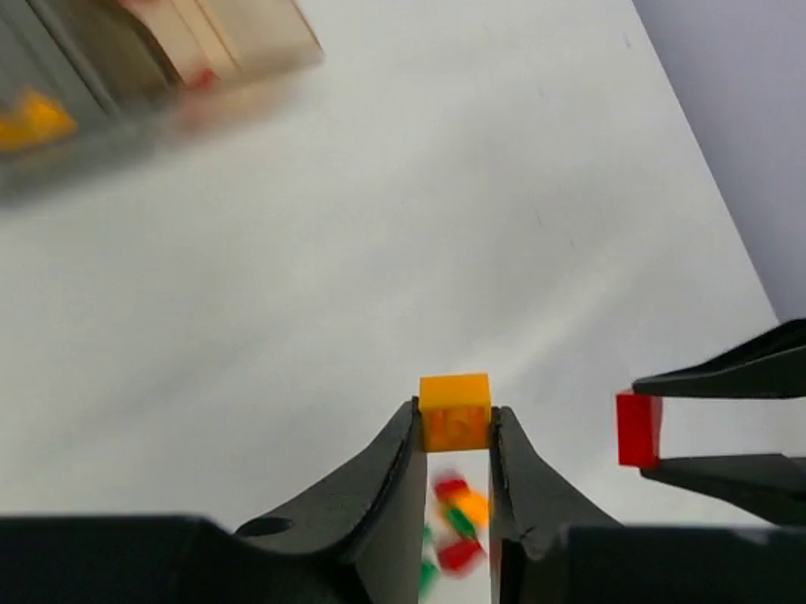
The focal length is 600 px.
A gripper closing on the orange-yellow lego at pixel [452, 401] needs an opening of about 1.6cm.
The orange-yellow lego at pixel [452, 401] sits 13.9cm from the camera.
